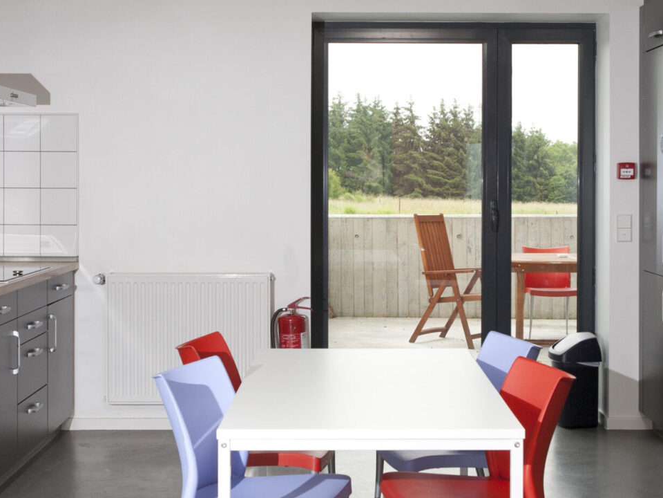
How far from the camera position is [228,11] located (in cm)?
525

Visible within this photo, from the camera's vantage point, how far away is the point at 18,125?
5.31 m

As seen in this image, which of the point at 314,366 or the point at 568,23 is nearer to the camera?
the point at 314,366

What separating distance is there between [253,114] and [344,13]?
2.68 feet

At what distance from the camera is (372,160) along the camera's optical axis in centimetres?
559

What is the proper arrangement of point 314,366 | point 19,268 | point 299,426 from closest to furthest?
point 299,426, point 314,366, point 19,268

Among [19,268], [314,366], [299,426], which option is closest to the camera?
[299,426]

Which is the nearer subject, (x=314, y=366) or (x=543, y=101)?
(x=314, y=366)

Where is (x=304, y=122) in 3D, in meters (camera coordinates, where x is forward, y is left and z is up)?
(5.30, 0.16, 0.76)

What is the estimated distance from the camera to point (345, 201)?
5597 millimetres

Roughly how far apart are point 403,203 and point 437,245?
341 mm

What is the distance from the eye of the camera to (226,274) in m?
5.32

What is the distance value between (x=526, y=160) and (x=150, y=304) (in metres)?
2.46

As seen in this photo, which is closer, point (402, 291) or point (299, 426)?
point (299, 426)

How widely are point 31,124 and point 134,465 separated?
2.10 m

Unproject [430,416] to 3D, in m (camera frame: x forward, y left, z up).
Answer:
(2.57, -0.28, -0.48)

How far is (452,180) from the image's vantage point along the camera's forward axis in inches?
220

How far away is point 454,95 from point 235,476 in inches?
128

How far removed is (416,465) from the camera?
334 centimetres

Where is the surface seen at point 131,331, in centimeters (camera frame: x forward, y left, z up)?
(531, 117, -48)

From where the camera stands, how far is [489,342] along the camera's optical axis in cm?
361

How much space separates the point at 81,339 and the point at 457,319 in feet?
7.52

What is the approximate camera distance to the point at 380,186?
5.60 meters
